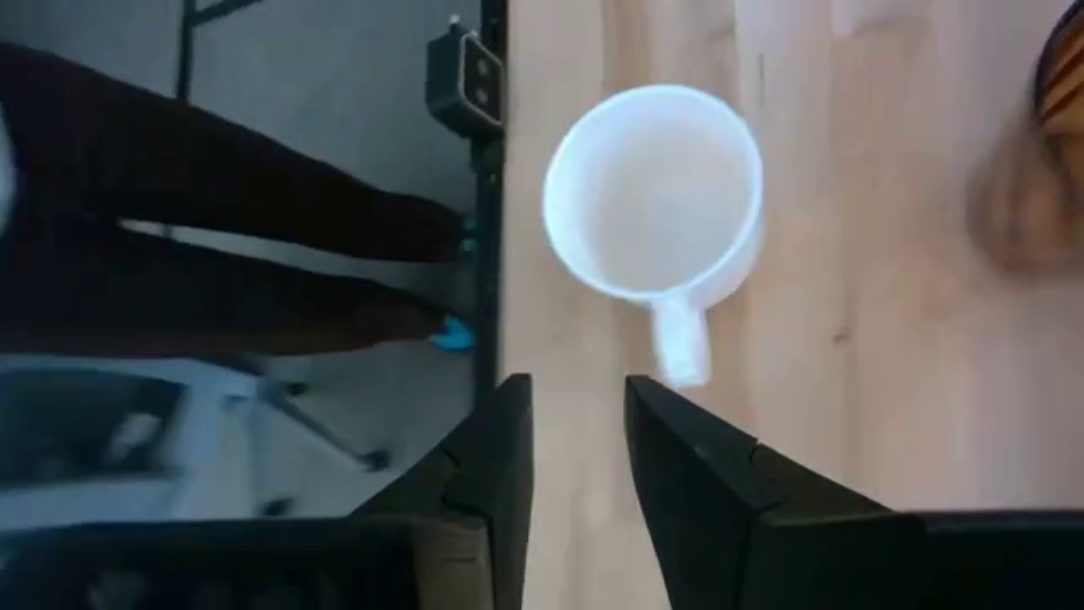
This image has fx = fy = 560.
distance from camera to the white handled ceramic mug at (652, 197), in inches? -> 11.1 in
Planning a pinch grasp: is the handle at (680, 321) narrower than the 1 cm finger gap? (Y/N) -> N
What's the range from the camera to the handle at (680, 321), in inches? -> 8.4 in
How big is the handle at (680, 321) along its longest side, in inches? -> 1.4 in
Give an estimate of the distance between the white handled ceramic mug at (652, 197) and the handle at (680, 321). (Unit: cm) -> 9.1 cm
